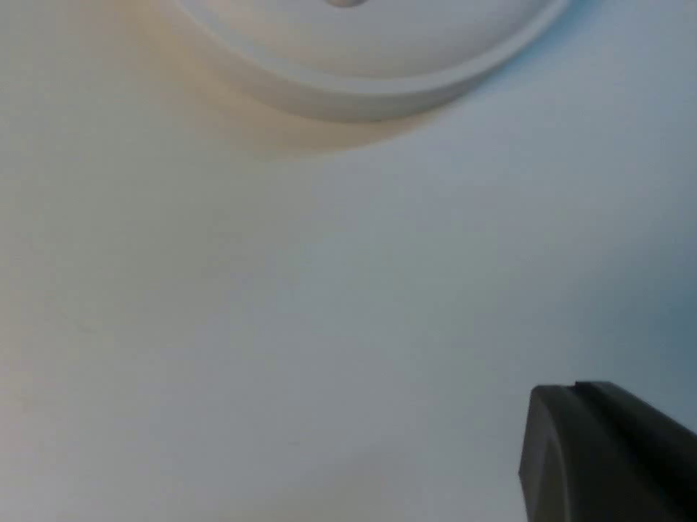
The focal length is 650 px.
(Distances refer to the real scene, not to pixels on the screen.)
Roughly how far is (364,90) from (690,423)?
14.0cm

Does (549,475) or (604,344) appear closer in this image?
(549,475)

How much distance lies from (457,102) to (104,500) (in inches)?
5.71

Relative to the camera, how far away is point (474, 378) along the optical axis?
189 mm

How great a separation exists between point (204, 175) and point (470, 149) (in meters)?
0.075

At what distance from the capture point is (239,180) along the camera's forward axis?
177mm

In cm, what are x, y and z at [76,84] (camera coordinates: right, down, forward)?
(-7.1, -4.6, 17.0)

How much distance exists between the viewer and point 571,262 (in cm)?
19.3

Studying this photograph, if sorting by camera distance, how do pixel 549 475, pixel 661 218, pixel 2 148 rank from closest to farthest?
pixel 549 475
pixel 2 148
pixel 661 218

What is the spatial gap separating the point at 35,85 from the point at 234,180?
0.056 metres

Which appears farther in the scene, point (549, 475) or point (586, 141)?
point (586, 141)

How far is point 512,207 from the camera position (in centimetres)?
19.0

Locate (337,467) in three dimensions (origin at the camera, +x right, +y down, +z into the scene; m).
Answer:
(-0.003, 0.058, 0.182)

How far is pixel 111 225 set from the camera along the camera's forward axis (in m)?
0.172

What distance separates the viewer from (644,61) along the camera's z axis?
0.638 feet

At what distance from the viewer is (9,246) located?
16.8 centimetres

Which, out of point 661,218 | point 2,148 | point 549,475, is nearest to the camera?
point 549,475

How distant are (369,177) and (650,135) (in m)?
0.084

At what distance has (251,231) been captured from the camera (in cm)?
17.8

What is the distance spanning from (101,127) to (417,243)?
91 millimetres

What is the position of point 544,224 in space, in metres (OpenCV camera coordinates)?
(0.057, -0.011, 0.192)

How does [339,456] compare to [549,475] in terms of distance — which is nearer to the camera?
[549,475]

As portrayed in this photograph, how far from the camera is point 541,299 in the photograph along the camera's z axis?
7.57 inches
